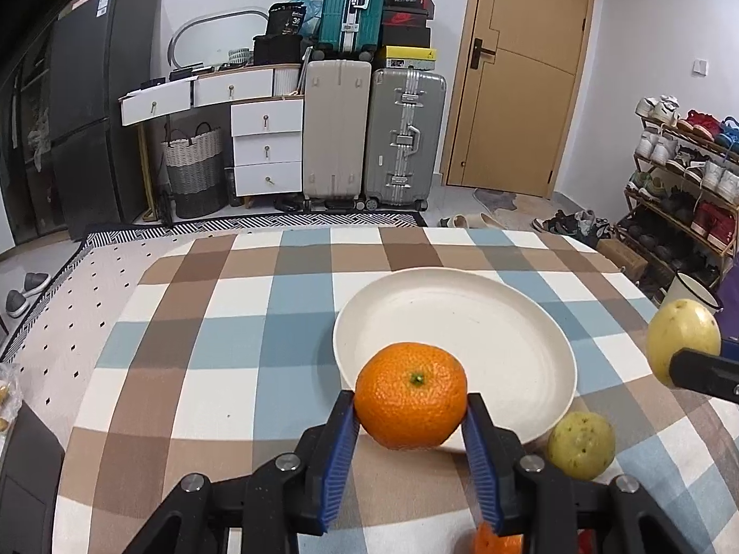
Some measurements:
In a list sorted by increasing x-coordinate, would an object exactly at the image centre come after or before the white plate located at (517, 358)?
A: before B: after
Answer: A
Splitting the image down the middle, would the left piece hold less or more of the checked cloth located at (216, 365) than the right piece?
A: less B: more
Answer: B
